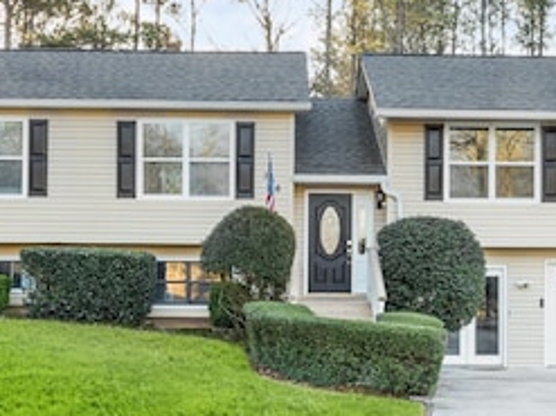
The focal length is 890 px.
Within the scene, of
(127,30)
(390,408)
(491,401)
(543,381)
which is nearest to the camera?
(390,408)

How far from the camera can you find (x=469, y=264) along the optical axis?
14.2 meters

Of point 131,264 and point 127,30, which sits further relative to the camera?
point 127,30

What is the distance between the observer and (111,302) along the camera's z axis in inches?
564

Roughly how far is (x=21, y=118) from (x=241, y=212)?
14.8 ft

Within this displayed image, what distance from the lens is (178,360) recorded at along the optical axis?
1118cm

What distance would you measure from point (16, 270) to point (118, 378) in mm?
7007

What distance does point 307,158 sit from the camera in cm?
1631

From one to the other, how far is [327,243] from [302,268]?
631 mm

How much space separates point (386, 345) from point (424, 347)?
47 centimetres

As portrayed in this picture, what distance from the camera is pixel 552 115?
49.9 ft

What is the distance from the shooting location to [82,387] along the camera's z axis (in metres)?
9.01

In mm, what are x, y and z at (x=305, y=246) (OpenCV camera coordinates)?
(505, 679, 16030)

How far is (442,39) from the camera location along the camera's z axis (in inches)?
1222

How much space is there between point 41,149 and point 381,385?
7796 millimetres

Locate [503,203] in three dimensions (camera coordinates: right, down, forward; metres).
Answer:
(4.02, -0.08, 15.59)

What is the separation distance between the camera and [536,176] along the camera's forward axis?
15.6 meters

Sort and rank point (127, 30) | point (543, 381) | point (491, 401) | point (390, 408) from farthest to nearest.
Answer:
point (127, 30), point (543, 381), point (491, 401), point (390, 408)

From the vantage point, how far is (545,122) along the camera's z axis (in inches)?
612

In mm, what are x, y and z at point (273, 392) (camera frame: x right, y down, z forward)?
(-32, 1984, 9746)

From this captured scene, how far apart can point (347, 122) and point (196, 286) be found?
479cm

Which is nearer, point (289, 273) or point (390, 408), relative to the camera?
point (390, 408)

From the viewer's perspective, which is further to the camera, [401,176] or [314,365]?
[401,176]
